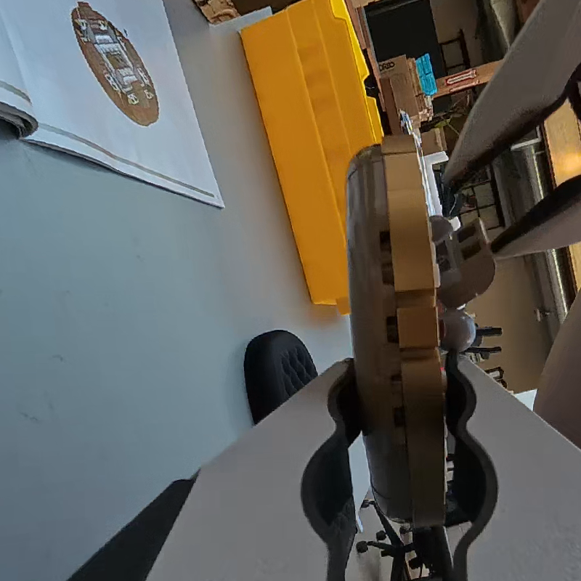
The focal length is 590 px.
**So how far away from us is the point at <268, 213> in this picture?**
55.2 cm.

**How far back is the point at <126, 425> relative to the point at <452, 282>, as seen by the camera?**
10.8 cm.

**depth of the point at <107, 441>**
22.8 cm.

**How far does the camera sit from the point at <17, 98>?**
22.5 cm.

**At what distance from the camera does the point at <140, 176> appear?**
32.9 cm.

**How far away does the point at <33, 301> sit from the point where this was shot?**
22.1 cm.

